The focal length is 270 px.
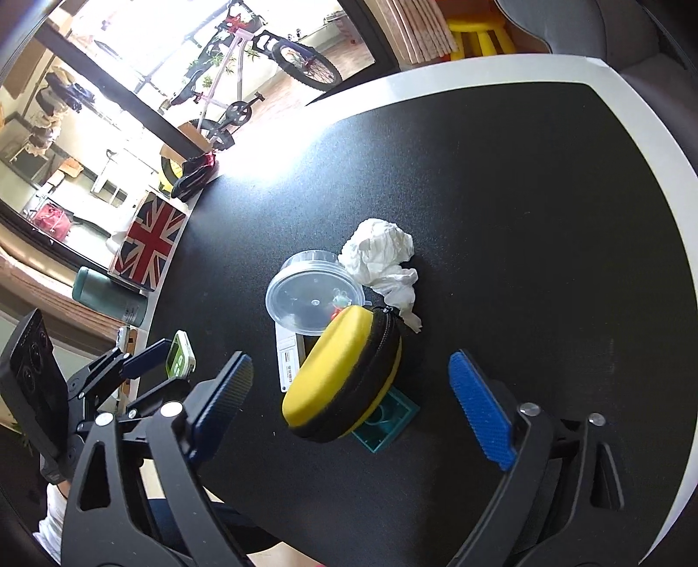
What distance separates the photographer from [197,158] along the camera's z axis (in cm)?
48.4

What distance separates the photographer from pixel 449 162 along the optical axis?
19.2cm

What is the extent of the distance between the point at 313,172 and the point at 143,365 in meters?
0.255

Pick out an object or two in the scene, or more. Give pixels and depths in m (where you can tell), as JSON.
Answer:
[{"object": "teal toy brick", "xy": [386, 418], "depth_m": 0.123}, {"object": "green bottle", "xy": [109, 300]}, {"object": "Union Jack box", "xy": [148, 248], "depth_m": 0.384}, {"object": "crumpled white tissue", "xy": [379, 257], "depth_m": 0.151}, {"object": "lid", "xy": [312, 297], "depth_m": 0.156}, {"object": "yellow zip case", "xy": [340, 374], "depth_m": 0.099}]

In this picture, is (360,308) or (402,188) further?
(402,188)

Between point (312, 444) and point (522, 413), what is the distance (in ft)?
0.458

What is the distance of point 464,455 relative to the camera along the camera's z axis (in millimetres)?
113

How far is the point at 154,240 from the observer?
394 millimetres

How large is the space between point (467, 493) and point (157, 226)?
0.557m

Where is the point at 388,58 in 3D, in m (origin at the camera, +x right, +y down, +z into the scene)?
(0.207, -1.155, 1.010)

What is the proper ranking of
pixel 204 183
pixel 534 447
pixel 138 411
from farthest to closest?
pixel 204 183, pixel 138 411, pixel 534 447

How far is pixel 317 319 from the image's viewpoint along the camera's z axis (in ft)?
0.566

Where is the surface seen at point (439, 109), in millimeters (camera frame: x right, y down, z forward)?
(93, -178, 223)

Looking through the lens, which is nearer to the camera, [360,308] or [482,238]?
[360,308]

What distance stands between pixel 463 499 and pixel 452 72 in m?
0.414

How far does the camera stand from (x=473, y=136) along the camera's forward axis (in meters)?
0.190

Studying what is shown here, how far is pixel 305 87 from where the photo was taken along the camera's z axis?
1.218m

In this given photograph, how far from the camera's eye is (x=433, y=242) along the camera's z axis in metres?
0.173
